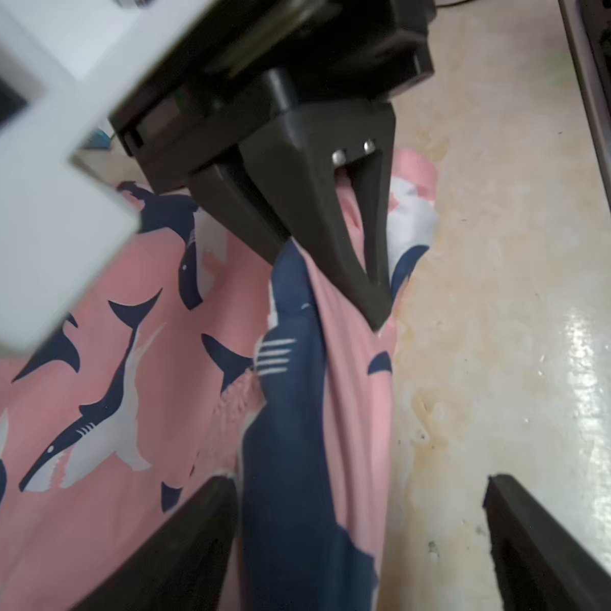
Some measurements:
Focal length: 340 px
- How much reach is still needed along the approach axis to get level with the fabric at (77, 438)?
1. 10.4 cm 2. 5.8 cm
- 1. 10.4 cm
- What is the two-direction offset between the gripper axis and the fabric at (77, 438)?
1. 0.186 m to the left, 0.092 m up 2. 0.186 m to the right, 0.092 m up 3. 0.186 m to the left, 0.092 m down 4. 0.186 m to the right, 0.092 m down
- 3. 0.186 m to the left, 0.092 m down
